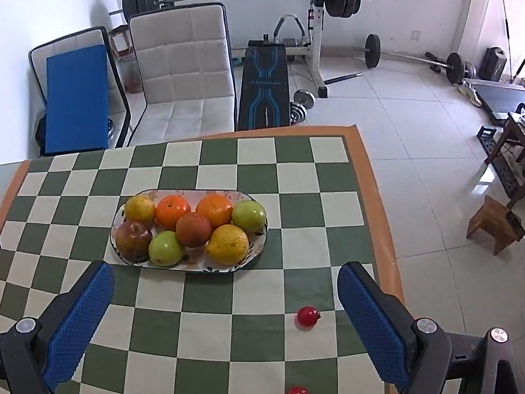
Should someone behind the camera, looking the same way, grab the green fruit at pixel (164, 250) with their left or right hand if they want to reach across their body?
(A) left (B) right
(B)
Reading the picture like a line of English text, which of the green fruit at pixel (164, 250) or the red fruit at pixel (307, 317) would you reach first?
(A) the red fruit (B) the green fruit
(B)
